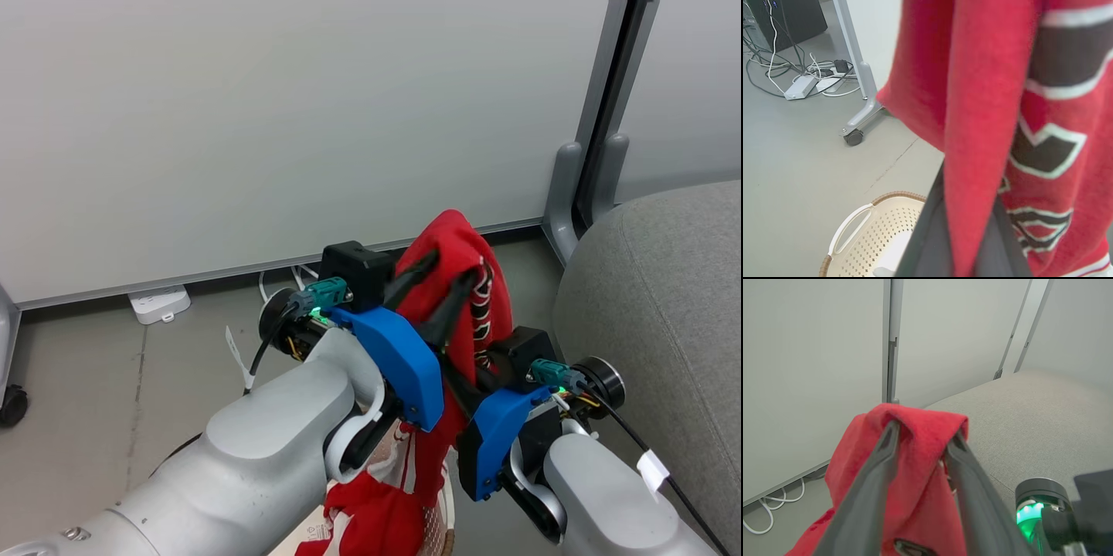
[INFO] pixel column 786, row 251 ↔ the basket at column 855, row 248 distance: 24.6cm
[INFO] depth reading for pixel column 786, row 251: 60.6cm
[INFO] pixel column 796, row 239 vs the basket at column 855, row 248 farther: Pixel column 796, row 239
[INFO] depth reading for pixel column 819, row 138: 92.8cm
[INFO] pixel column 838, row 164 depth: 81.2cm
